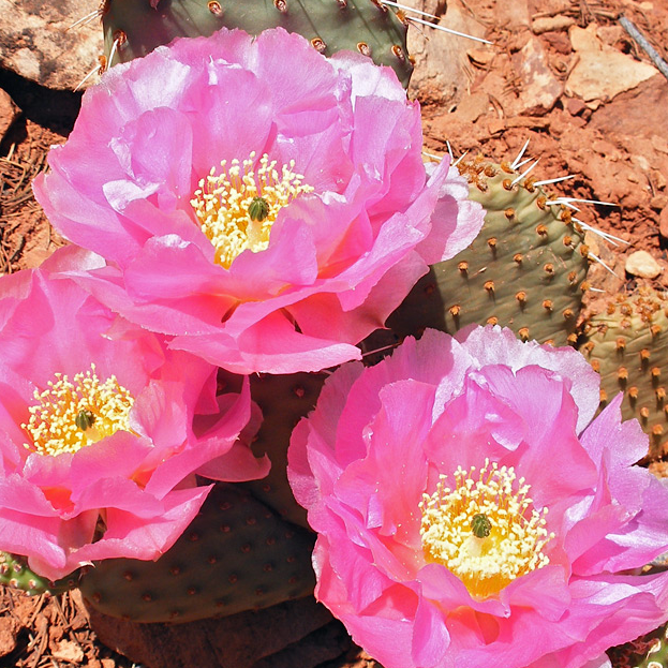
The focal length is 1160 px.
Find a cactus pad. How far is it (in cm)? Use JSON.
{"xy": [210, 566], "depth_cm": 24.7}
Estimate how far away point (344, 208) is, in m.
0.18
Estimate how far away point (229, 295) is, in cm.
18.6
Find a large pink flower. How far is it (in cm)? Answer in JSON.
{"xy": [255, 199], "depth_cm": 20.1}
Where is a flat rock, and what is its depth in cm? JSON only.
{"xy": [210, 639], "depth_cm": 28.4}
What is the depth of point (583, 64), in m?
0.38
